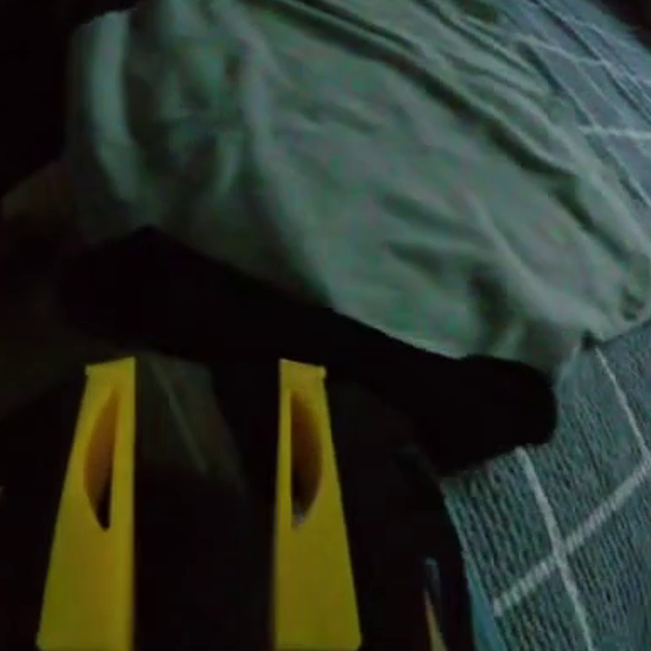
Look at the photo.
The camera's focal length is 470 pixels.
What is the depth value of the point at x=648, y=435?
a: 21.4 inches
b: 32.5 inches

a

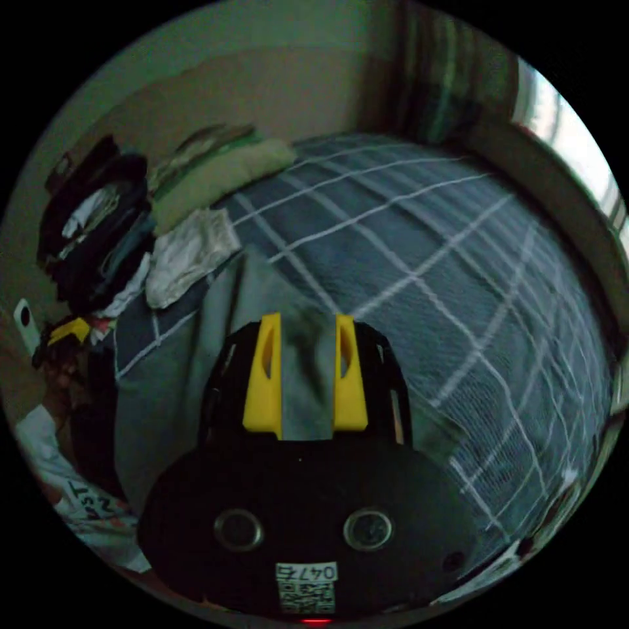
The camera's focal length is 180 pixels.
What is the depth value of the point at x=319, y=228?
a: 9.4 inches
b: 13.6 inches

b

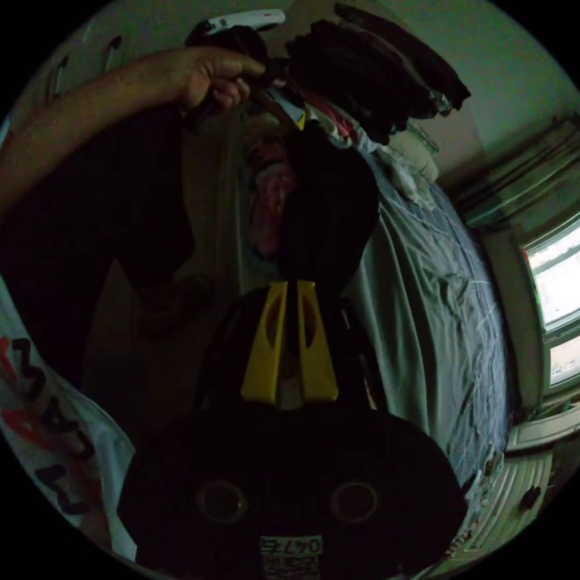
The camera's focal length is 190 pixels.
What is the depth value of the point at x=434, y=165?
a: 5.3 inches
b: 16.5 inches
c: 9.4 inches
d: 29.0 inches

d

